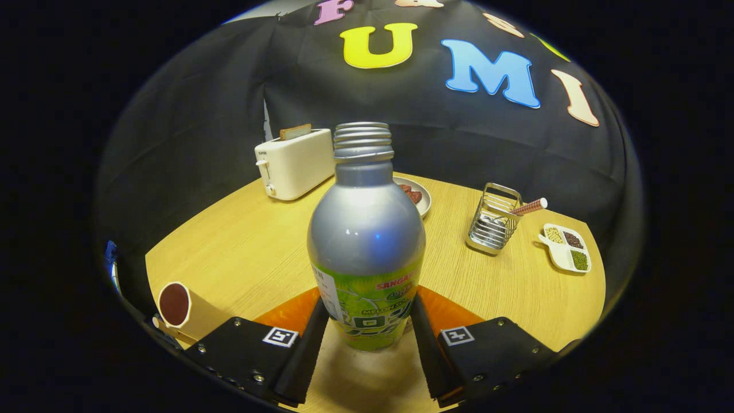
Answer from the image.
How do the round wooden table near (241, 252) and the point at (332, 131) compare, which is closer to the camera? the round wooden table near (241, 252)
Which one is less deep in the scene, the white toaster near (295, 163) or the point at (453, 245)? the point at (453, 245)
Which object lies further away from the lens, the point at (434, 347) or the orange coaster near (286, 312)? the orange coaster near (286, 312)
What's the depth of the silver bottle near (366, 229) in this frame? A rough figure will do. 8 centimetres
